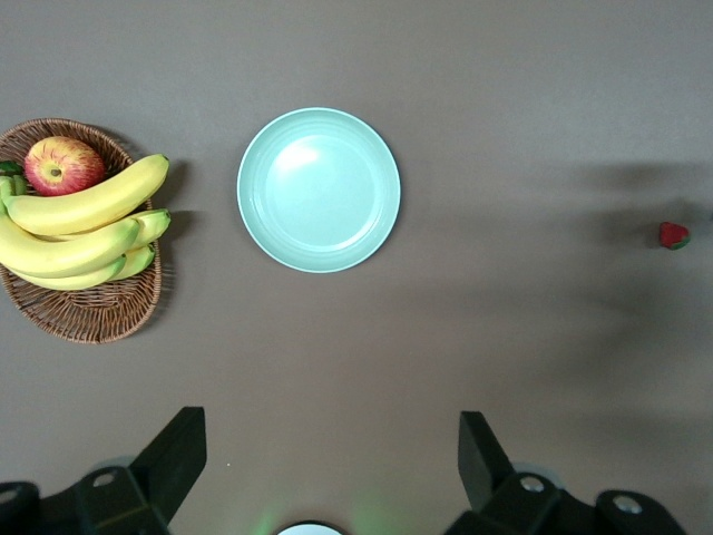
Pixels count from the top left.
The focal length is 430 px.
(1) If the brown wicker basket seen at (105,312) were slid straight up to the top edge of the photo, would it still be in the right half?
Solution: no
(2) If the left and right halves of the photo were swapped, would the part of the brown wicker basket seen at (105,312) end up in the left half?
Solution: no
